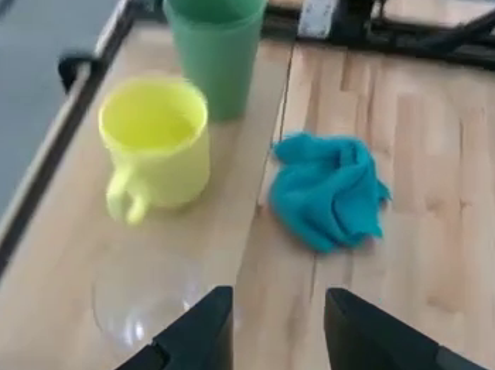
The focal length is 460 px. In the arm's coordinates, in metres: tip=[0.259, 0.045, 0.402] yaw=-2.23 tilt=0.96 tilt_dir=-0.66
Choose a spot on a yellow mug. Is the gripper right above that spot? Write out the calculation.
Yellow mug: pixel (154, 108)
Going straight down, the gripper lands: below the image
Offset right in the image: about -0.084 m
Offset up in the image: about 0.263 m
Image right, in the arm's axes = (cos(yaw), sin(yaw)) = (cos(-2.23), sin(-2.23)) = (-0.612, -0.790)
Image up, in the arm's axes = (-sin(yaw), cos(yaw)) = (0.790, -0.612)
Move = offset right * image right + offset up * image up = -0.084 * (-0.612, -0.790) + 0.263 * (0.790, -0.612) = (0.259, -0.095) m
Goal = tip + move = (0.259, 0.045) + (0.259, -0.095) = (0.518, -0.050) m
Distance to move = sqrt(0.259^2 + (-0.095)^2) = 0.276 m
Lined up (within 0.02 m)? 0.276 >= 0.02, so no
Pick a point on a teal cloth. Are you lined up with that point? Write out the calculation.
Teal cloth: pixel (327, 192)
Going straight down, the gripper lands: below the image
Offset right in the image: about 0.092 m
Offset up in the image: about 0.294 m
Image right, in the arm's axes = (cos(yaw), sin(yaw)) = (cos(-2.23), sin(-2.23)) = (-0.612, -0.790)
Image up, in the arm's axes = (-sin(yaw), cos(yaw)) = (0.790, -0.612)
Move = offset right * image right + offset up * image up = 0.092 * (-0.612, -0.790) + 0.294 * (0.790, -0.612) = (0.176, -0.253) m
Goal = tip + move = (0.259, 0.045) + (0.176, -0.253) = (0.435, -0.208) m
Distance to move = sqrt(0.176^2 + (-0.253)^2) = 0.308 m
Lined up (within 0.02 m)? 0.308 >= 0.02, so no
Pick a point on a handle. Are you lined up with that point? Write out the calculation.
Handle: pixel (116, 191)
Going straight down, the gripper lands: below the image
Offset right in the image: about -0.102 m
Offset up in the image: about 0.170 m
Image right, in the arm's axes = (cos(yaw), sin(yaw)) = (cos(-2.23), sin(-2.23)) = (-0.612, -0.790)
Image up, in the arm's axes = (-sin(yaw), cos(yaw)) = (0.790, -0.612)
Move = offset right * image right + offset up * image up = -0.102 * (-0.612, -0.790) + 0.170 * (0.790, -0.612) = (0.197, -0.023) m
Goal = tip + move = (0.259, 0.045) + (0.197, -0.023) = (0.456, 0.022) m
Distance to move = sqrt(0.197^2 + (-0.023)^2) = 0.198 m
Lined up (within 0.02 m)? 0.198 >= 0.02, so no
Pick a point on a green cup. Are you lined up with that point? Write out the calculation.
Green cup: pixel (214, 3)
Going straight down, the gripper lands: below the image
Offset right in the image: about -0.034 m
Offset up in the image: about 0.377 m
Image right, in the arm's axes = (cos(yaw), sin(yaw)) = (cos(-2.23), sin(-2.23)) = (-0.612, -0.790)
Image up, in the arm's axes = (-sin(yaw), cos(yaw)) = (0.790, -0.612)
Move = offset right * image right + offset up * image up = -0.034 * (-0.612, -0.790) + 0.377 * (0.790, -0.612) = (0.319, -0.204) m
Goal = tip + move = (0.259, 0.045) + (0.319, -0.204) = (0.578, -0.159) m
Distance to move = sqrt(0.319^2 + (-0.204)^2) = 0.379 m
Lined up (within 0.02 m)? 0.379 >= 0.02, so no
